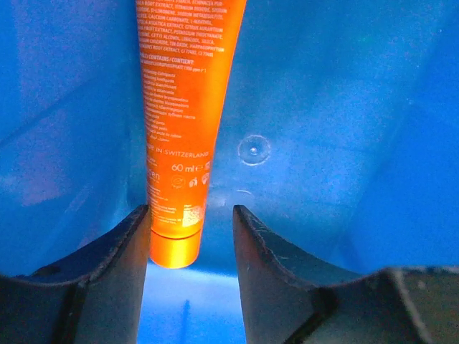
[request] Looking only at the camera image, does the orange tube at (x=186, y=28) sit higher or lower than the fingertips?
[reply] Higher.
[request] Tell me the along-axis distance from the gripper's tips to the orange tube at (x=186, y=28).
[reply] 2.2 centimeters.
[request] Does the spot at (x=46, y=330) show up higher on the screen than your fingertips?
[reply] No.
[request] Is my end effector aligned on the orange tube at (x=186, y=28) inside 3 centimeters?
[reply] No.
